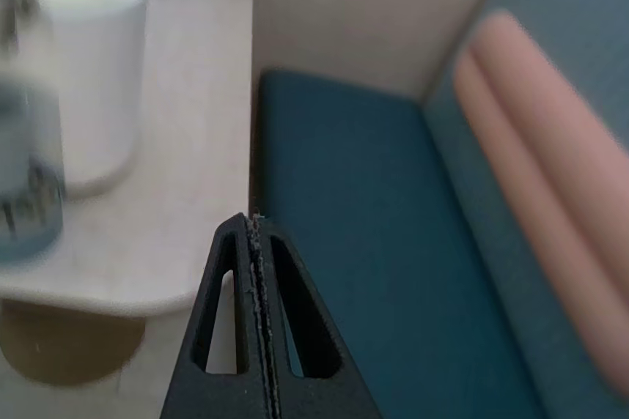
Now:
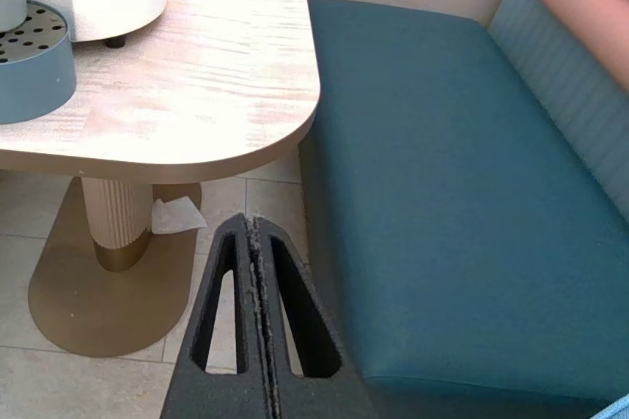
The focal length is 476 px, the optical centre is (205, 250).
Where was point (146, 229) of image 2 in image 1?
hidden
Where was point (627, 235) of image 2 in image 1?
[497, 318]
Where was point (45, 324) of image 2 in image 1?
[12, 353]
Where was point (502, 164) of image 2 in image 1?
[411, 248]
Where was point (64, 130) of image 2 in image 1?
[53, 268]
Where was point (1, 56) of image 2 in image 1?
[10, 218]
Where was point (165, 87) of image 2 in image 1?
[131, 227]
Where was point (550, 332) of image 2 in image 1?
[424, 400]
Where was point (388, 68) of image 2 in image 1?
[330, 147]
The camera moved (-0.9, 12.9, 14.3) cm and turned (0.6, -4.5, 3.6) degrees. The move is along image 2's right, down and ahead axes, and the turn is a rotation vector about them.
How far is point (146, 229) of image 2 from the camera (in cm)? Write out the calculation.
Same point in image 1: hidden, so can't triangulate
Depth ≈ 115.4 cm
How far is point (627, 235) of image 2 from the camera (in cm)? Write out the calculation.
Same point in image 1: (497, 318)
Lens distortion: too large to triangulate
Depth ≈ 75.1 cm
